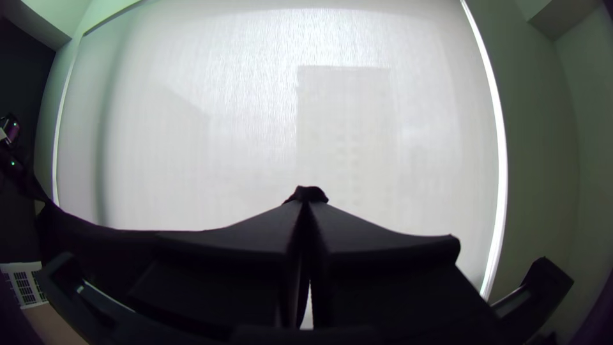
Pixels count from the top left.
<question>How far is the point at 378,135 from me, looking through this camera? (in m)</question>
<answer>0.523 m</answer>
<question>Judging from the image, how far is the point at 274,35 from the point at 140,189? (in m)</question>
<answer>0.615 m</answer>
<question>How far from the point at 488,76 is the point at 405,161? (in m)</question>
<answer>0.462 m</answer>
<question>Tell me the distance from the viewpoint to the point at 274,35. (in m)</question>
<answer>0.557 m</answer>
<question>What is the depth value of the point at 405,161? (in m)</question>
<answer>0.516 m</answer>
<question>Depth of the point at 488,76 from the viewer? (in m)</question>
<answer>0.526 m</answer>
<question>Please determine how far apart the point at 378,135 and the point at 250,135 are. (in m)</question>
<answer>0.317 m</answer>
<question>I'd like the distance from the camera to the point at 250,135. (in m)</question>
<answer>0.532 m</answer>
